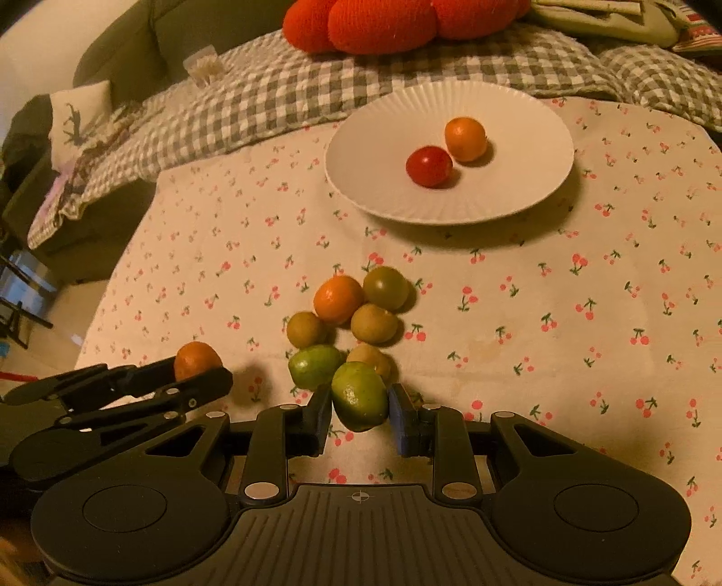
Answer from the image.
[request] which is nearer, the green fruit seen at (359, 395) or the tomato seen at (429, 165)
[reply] The green fruit
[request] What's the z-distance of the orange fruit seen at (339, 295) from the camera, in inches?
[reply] Around 8.6 in
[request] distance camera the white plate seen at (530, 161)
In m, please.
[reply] Around 0.235 m
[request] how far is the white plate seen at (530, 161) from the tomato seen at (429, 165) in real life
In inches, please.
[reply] Around 3.4 in
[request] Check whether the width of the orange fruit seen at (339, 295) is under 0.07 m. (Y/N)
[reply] Y
